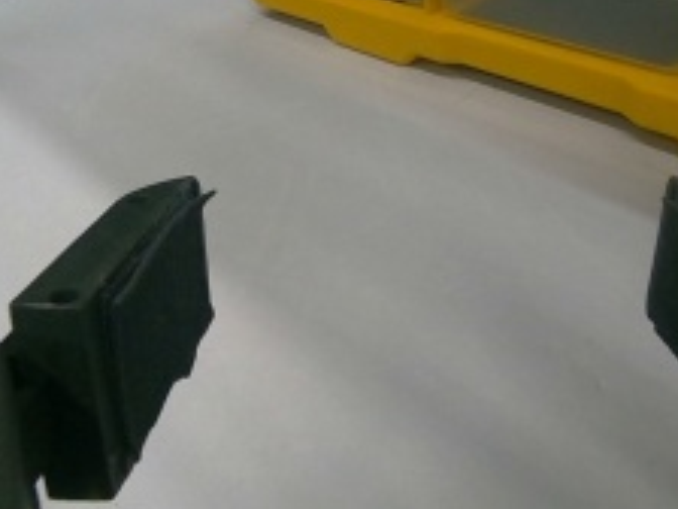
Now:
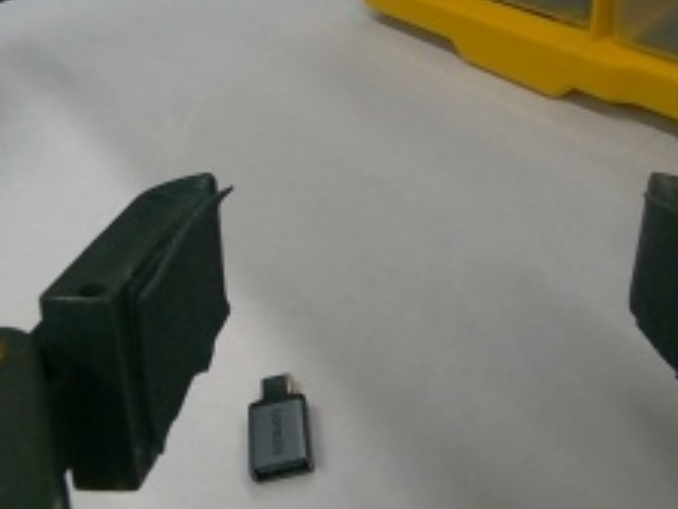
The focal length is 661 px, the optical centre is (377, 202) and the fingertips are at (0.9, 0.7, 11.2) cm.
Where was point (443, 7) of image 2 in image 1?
out of view
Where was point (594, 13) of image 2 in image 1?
out of view
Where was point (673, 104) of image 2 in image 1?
[487, 60]
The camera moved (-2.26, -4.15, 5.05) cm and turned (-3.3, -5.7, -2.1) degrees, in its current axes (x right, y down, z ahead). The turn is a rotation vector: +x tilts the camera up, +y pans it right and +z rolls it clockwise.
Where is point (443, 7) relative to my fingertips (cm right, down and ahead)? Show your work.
In image 1: out of view, so can't triangulate
Depth ≈ 28.3 cm
Right of the camera = (x - centre x) * depth / focal length = (443 - 377) * 28.3 / 661 = 2.8 cm
Down from the camera = (y - centre y) * depth / focal length = (7 - 202) * 28.3 / 661 = -8.3 cm
From the fingertips = (right, down, depth) - fingertips = (2.8, -8.3, 28.3) - (0.9, 0.7, 11.2) = (1.9, -9.0, 17.1) cm
Between the fingers? no
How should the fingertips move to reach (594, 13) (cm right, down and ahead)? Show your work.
In image 1: out of view, so can't triangulate
Depth ≈ 23.3 cm
Right of the camera = (x - centre x) * depth / focal length = (594 - 377) * 23.3 / 661 = 7.6 cm
Down from the camera = (y - centre y) * depth / focal length = (13 - 202) * 23.3 / 661 = -6.7 cm
From the fingertips = (right, down, depth) - fingertips = (7.6, -6.7, 23.3) - (0.9, 0.7, 11.2) = (6.7, -7.4, 12.1) cm
Between the fingers? no
